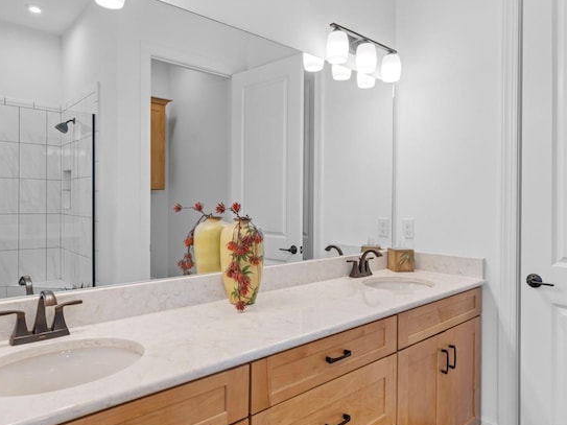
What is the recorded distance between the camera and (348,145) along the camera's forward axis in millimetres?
2276

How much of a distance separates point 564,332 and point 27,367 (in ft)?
6.76

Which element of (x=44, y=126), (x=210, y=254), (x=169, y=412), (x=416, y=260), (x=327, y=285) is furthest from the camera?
(x=416, y=260)

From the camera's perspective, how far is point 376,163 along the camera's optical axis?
7.91 ft

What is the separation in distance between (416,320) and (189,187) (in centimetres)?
102

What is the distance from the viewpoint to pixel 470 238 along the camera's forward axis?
85.5 inches

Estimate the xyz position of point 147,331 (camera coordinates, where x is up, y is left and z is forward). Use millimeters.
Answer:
(-345, 395, 1214)

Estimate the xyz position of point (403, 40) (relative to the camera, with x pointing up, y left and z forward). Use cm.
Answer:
(102, -71, 244)

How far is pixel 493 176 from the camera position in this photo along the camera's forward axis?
2.08 m

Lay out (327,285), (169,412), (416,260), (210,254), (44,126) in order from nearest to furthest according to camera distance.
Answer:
1. (169,412)
2. (44,126)
3. (210,254)
4. (327,285)
5. (416,260)

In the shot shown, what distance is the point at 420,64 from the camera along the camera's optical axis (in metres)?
2.36

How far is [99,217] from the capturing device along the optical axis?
1359 millimetres

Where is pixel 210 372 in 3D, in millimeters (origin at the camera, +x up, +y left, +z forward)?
(-372, 171, 982)

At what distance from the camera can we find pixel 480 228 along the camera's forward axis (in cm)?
213

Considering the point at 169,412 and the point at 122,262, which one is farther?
the point at 122,262

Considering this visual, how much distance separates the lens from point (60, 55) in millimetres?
1244

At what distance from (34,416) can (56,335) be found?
1.46 feet

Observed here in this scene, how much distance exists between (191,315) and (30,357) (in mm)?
467

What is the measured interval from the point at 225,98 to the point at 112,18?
498mm

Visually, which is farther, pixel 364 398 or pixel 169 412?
pixel 364 398

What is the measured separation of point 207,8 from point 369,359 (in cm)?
144

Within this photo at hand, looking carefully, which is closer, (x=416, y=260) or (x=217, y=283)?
(x=217, y=283)

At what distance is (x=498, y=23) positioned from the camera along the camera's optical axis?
205cm
